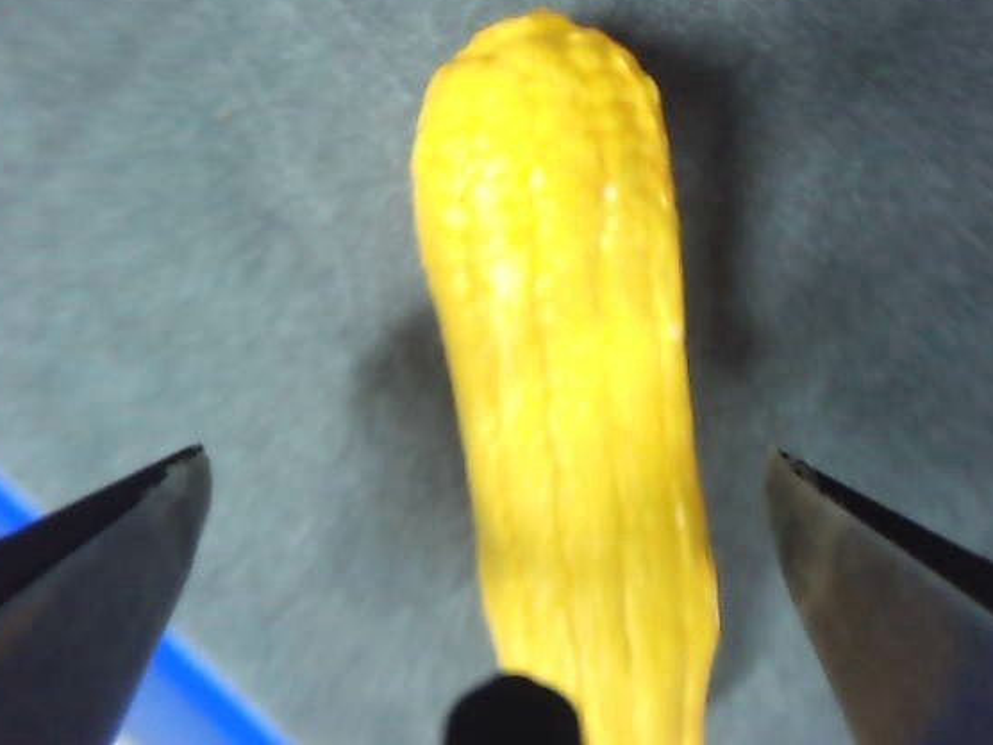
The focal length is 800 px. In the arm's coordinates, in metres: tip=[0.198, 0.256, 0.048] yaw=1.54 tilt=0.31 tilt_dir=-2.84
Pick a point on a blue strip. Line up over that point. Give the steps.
Blue strip: pixel (206, 674)
Spot straight below the gripper: (509, 507)
Gap right in the picture ≈ -0.070 m
Gap up in the picture ≈ -0.054 m
Picture right, in the arm's axes = (cos(yaw), sin(yaw)) = (cos(1.54), sin(1.54)) = (0.031, 1.000)
Picture up, in the arm's axes = (-sin(yaw), cos(yaw)) = (-1.000, 0.031)
Move = gap right × picture right + gap up × picture up = -0.070 × (0.031, 1.000) + (-0.054) × (-1.000, 0.031) = (0.052, -0.072) m
New position = tip + move = (0.198, 0.256) + (0.052, -0.072) = (0.250, 0.184) m
Distance to move = √(0.052² + (-0.072)²) = 0.089 m
Lined up before moving (within 0.02 m)? 0.089 ≥ 0.02, so no
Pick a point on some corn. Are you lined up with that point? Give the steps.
Corn: pixel (570, 372)
Spot straight below the gripper: (509, 507)
Gap right in the picture ≈ 0.008 m
Gap up in the picture ≈ 0.022 m
Picture right, in the arm's axes = (cos(yaw), sin(yaw)) = (cos(1.54), sin(1.54)) = (0.031, 1.000)
Picture up, in the arm's axes = (-sin(yaw), cos(yaw)) = (-1.000, 0.031)
Move = gap right × picture right + gap up × picture up = 0.008 × (0.031, 1.000) + 0.022 × (-1.000, 0.031) = (-0.022, 0.009) m
New position = tip + move = (0.198, 0.256) + (-0.022, 0.009) = (0.176, 0.265) m
Distance to move = √((-0.022)² + 0.009²) = 0.024 m
Lined up (within 0.02 m)? 0.024 ≥ 0.02, so no
